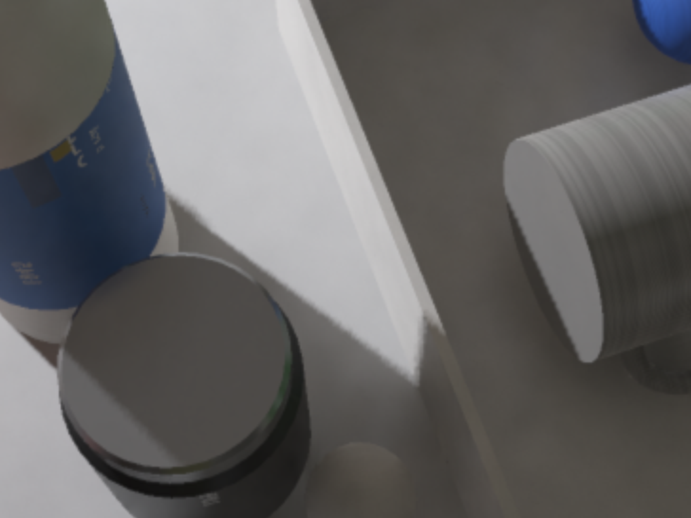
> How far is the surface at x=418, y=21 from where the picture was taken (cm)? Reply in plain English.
Somewhere near 57.8 cm.
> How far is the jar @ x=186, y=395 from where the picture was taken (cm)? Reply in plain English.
Somewhere near 40.2 cm.
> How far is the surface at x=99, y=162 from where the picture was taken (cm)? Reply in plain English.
Somewhere near 40.6 cm.
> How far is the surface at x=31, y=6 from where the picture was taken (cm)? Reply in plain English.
Somewhere near 32.3 cm.
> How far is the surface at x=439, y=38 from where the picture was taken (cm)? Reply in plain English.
Somewhere near 57.4 cm.
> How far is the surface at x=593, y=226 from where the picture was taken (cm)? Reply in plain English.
Somewhere near 42.0 cm.
